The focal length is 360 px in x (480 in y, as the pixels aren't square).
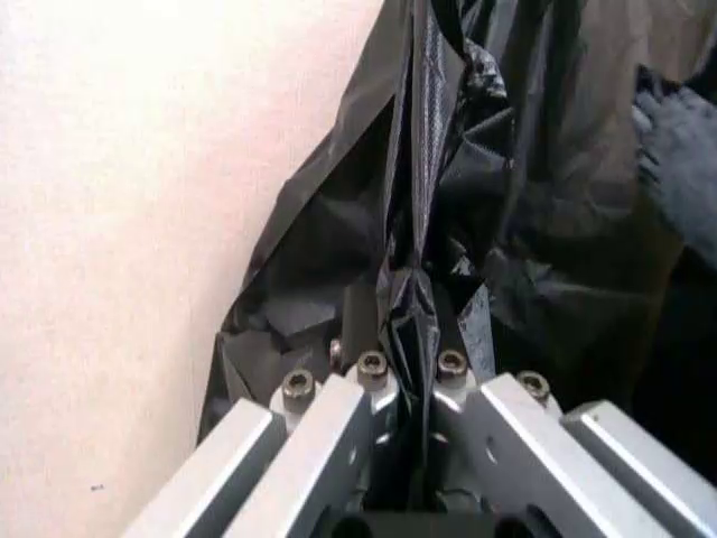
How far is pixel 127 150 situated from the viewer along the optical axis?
0.621ft

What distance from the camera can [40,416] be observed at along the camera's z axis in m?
0.210

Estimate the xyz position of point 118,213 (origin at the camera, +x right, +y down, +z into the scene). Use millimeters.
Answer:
(-127, -24, 195)

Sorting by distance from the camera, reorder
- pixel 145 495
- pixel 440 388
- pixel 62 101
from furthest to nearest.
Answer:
pixel 145 495 > pixel 62 101 > pixel 440 388

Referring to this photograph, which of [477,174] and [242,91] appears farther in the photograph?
[242,91]

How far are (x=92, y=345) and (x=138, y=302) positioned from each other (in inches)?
1.26

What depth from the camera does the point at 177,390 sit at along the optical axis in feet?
0.742

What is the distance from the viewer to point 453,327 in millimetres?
105

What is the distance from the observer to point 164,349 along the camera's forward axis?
218mm

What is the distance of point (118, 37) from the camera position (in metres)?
0.178

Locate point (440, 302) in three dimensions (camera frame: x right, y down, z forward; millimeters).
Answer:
(26, 7, 112)

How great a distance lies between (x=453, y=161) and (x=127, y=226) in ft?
0.576

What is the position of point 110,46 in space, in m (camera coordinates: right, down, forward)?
(-0.120, -0.083, 0.178)

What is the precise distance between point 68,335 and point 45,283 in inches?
0.97

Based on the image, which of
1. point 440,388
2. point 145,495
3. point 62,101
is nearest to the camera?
point 440,388

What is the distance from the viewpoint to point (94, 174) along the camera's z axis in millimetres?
188

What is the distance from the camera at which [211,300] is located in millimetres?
218

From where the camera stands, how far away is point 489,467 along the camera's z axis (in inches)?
3.18

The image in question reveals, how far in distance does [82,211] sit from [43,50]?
5.8 cm

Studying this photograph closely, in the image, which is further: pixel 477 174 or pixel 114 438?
pixel 114 438

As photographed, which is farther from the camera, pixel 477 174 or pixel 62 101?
pixel 62 101

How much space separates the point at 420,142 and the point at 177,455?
221mm

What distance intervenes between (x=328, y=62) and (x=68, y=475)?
0.794ft
